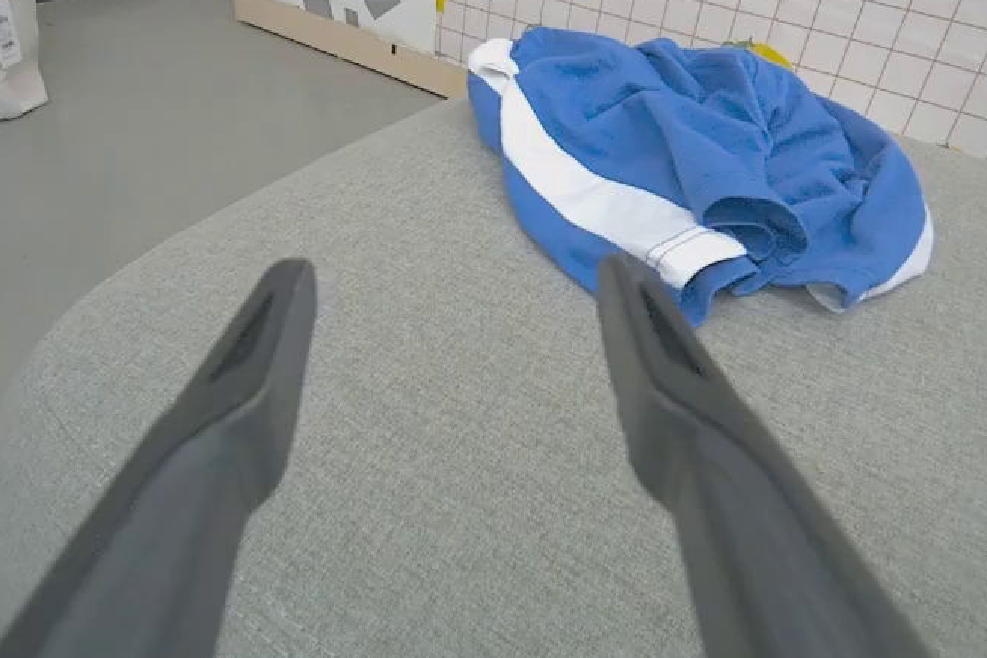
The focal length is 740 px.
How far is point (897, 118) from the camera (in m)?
0.902
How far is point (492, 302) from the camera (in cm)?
31.6
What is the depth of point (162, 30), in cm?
159.0
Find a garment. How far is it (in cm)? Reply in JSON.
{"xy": [702, 159], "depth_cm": 31.8}
